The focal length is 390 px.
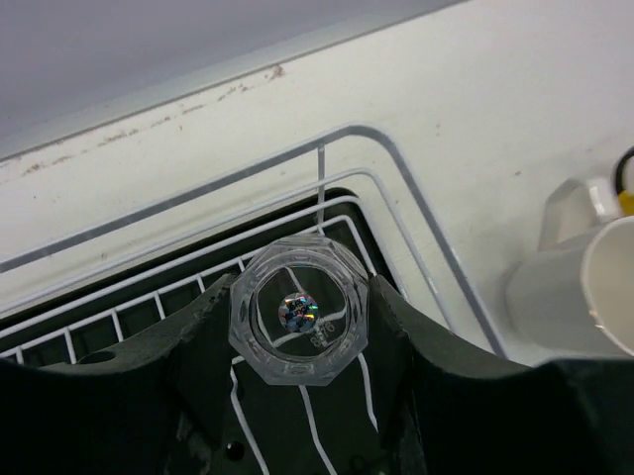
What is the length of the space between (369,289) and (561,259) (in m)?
0.161

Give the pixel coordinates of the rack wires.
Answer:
(417, 188)

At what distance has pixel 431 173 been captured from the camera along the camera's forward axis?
0.342 metres

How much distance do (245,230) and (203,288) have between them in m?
0.051

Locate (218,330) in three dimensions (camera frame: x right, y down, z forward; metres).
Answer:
(-0.031, 0.026, 0.113)

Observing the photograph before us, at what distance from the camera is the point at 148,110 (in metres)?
0.356

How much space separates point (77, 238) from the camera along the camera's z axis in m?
0.181

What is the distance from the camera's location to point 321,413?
258mm

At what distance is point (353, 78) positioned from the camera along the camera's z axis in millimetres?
368

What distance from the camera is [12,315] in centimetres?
26.3

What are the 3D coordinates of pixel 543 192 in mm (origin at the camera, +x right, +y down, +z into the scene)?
(197, -43, 342)

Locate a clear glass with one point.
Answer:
[300,309]

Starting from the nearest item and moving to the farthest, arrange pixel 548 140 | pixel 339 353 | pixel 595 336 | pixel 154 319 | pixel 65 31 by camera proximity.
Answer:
1. pixel 339 353
2. pixel 595 336
3. pixel 154 319
4. pixel 65 31
5. pixel 548 140

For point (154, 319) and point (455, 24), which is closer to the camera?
point (154, 319)

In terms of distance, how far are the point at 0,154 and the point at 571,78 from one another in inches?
21.26

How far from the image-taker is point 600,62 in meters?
0.383

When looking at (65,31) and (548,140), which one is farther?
(548,140)

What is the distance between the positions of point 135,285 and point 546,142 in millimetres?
372

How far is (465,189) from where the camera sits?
339 mm
